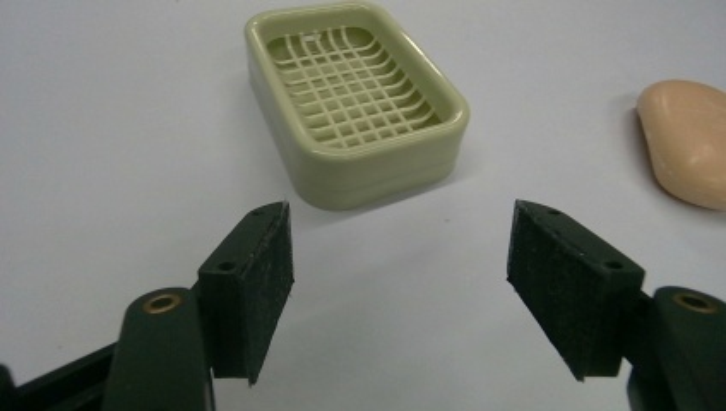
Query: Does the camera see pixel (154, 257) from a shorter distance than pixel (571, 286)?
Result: No.
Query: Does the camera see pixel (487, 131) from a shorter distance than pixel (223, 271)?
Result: No.
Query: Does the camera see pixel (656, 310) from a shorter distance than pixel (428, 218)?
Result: Yes.
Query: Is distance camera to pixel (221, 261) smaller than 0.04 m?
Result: No.
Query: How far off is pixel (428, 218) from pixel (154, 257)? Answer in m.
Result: About 0.118 m.
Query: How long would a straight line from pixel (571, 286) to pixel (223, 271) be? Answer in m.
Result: Somewhere around 0.069 m.
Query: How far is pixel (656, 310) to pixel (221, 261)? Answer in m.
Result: The distance is about 0.077 m.
